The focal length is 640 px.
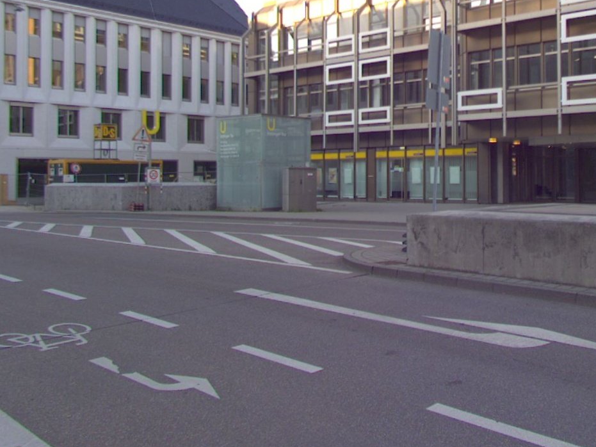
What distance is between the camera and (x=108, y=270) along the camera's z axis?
10.1 metres

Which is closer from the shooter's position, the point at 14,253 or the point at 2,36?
the point at 14,253

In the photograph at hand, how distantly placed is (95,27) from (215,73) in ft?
32.5

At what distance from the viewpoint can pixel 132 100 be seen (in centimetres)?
4861

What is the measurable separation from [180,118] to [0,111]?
12.5 meters

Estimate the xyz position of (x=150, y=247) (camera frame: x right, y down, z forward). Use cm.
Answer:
(-280, 43, 1302)

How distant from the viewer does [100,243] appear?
46.4 ft

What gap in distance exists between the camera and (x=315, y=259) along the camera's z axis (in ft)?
34.3

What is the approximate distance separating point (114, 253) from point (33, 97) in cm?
3629

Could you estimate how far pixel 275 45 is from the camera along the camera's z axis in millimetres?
44666

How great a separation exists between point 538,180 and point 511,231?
30093 mm

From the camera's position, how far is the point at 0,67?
42977 mm

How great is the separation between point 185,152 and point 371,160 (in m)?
20.1

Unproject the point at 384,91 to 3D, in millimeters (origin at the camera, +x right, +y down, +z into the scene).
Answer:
(5611, -8358, 40811)

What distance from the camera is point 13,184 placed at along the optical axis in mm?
43883

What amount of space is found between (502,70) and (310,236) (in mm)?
19149

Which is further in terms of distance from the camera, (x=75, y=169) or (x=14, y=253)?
(x=75, y=169)

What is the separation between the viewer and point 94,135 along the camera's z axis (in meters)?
41.8

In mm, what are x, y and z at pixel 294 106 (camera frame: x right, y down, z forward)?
(-227, -6908, 38869)

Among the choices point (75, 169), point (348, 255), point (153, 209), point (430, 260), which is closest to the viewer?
point (430, 260)

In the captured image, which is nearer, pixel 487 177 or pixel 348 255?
pixel 348 255

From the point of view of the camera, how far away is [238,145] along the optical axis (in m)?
28.8

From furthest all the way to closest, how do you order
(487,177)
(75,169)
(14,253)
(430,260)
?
(75,169), (487,177), (14,253), (430,260)
